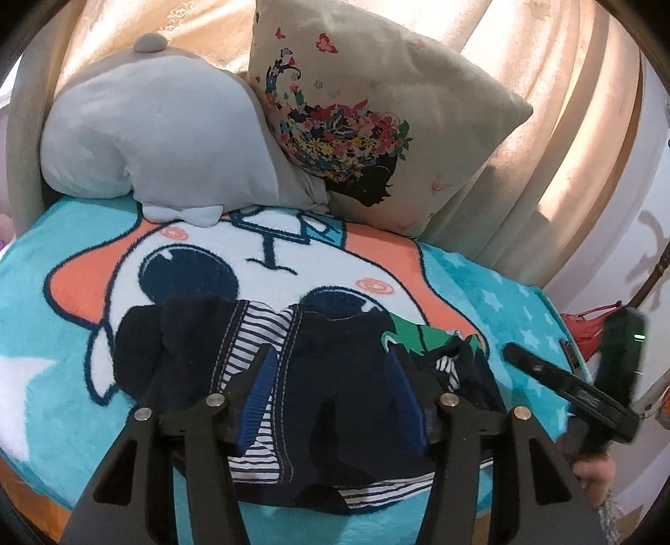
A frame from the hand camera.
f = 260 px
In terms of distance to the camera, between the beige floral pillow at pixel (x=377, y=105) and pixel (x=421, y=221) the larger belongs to pixel (x=421, y=221).
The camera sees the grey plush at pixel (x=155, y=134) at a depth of 18.4 centimeters.
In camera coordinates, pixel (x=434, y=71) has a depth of 18.8 centimeters.
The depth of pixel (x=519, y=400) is 24.1 centimeters.
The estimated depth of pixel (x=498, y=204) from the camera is 40.4 centimeters.
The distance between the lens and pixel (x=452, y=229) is 44.6 centimeters.
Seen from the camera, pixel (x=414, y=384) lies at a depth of 8.4 centimeters.
